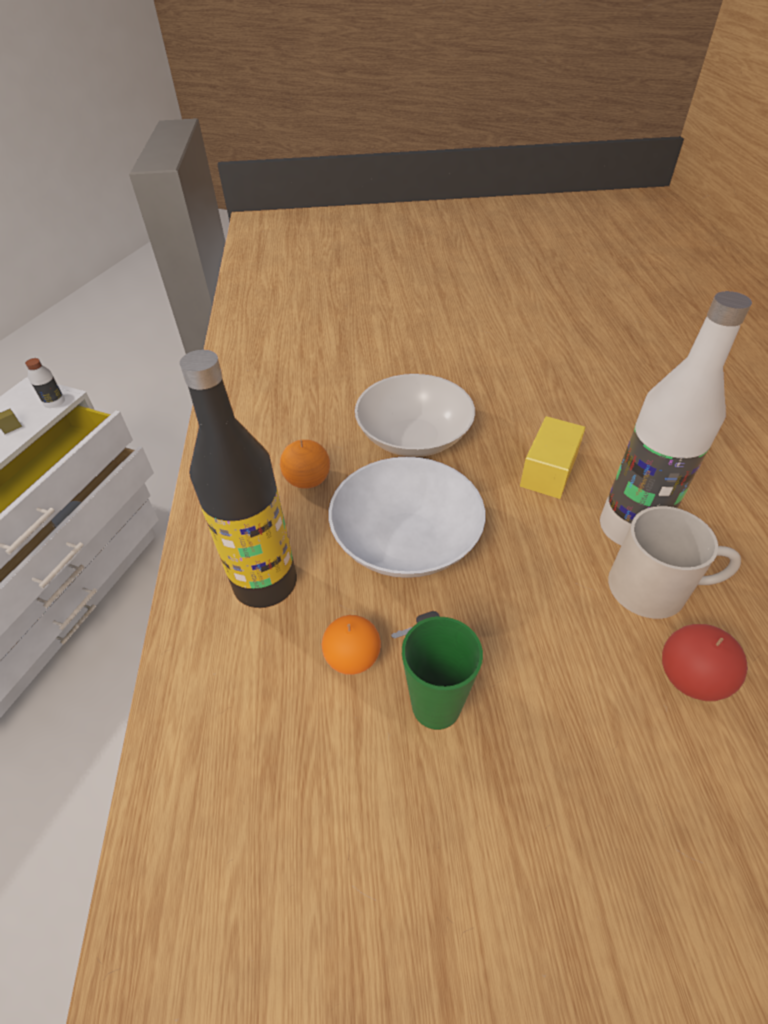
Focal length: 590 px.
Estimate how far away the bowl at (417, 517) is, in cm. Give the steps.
Physical size ≈ 18.3 cm
Edges: (329, 517), (484, 517)
Size in the image = 484 − 329 = 155 px
Depth = focal length × physical size / size in the image = 590 × 18.3 / 155 = 69.7 cm
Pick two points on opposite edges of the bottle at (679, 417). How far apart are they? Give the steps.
Physical size ≈ 30.1 cm
Edges: (617, 542), (741, 294)
Size in the image = √((741 − 617)² + (542 − 294)²) = 277 px
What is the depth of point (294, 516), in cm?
75.4
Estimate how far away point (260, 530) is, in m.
0.572
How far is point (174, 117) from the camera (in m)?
3.110
